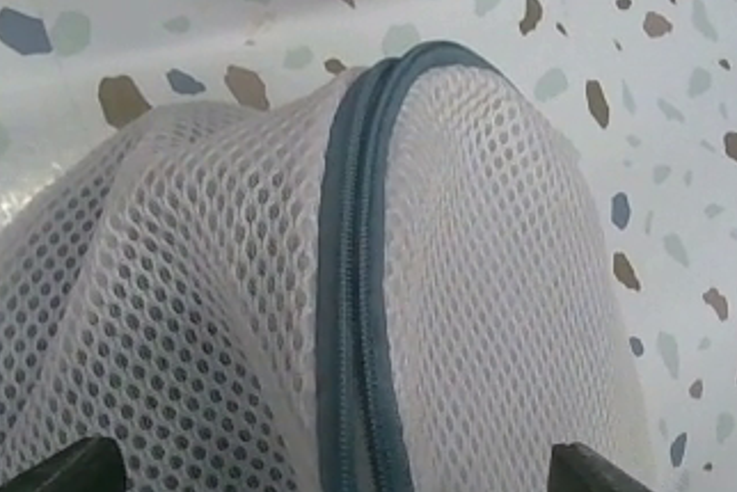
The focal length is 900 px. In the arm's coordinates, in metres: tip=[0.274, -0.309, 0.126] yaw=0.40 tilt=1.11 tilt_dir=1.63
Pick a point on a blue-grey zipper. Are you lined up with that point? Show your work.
Blue-grey zipper: pixel (365, 305)
Where the gripper would land if it went straight down: (333, 458)
Gap right in the image: about 0.002 m
Gap up in the image: about 0.025 m
Image right, in the arm's axes = (cos(yaw), sin(yaw)) = (cos(0.40), sin(0.40)) = (0.921, 0.389)
Image up, in the arm's axes = (-sin(yaw), cos(yaw)) = (-0.389, 0.921)
Move = gap right * image right + gap up * image up = 0.002 * (0.921, 0.389) + 0.025 * (-0.389, 0.921) = (-0.008, 0.024) m
New position = tip + move = (0.274, -0.309) + (-0.008, 0.024) = (0.266, -0.285) m
Length of the move = sqrt((-0.008)^2 + 0.024^2) = 0.025 m
Lined up (within 0.02 m)? 0.025 >= 0.02, so no
